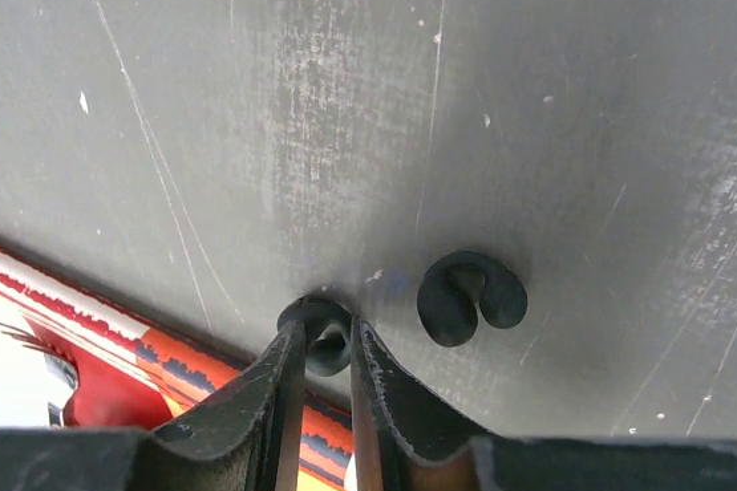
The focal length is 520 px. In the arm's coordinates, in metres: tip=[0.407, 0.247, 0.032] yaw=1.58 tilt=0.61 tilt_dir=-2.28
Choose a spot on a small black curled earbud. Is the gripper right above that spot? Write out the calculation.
Small black curled earbud: at (315, 311)
Spot straight below the gripper: (338, 319)
Gap right in the picture ~ -0.007 m
Gap up in the picture ~ 0.002 m
Picture right, in the arm's axes = (cos(yaw), sin(yaw)) = (cos(1.58), sin(1.58)) = (-0.009, 1.000)
Picture up, in the arm's axes = (-sin(yaw), cos(yaw)) = (-1.000, -0.009)
Move = gap right * picture right + gap up * picture up = -0.007 * (-0.009, 1.000) + 0.002 * (-1.000, -0.009) = (-0.002, -0.007) m
Goal = tip + move = (0.407, 0.247) + (-0.002, -0.007) = (0.405, 0.240) m
Distance to move = sqrt((-0.002)**2 + (-0.007)**2) = 0.007 m
Lined up (within 0.02 m)? 0.007 < 0.02, so yes
